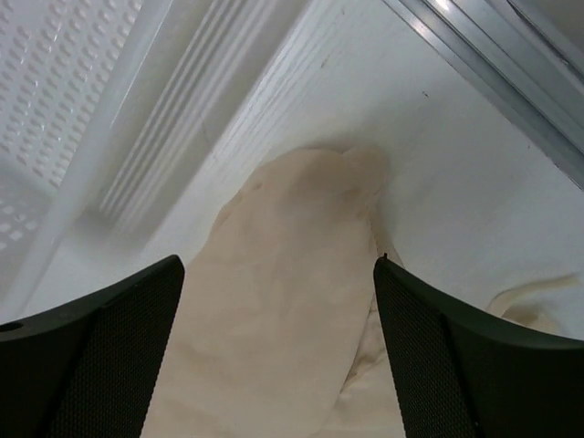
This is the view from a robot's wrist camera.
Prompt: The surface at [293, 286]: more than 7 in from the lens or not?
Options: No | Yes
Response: Yes

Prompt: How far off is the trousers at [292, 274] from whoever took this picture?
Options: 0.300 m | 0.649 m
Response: 0.300 m

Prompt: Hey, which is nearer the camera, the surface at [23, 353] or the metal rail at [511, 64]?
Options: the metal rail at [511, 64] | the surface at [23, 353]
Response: the surface at [23, 353]

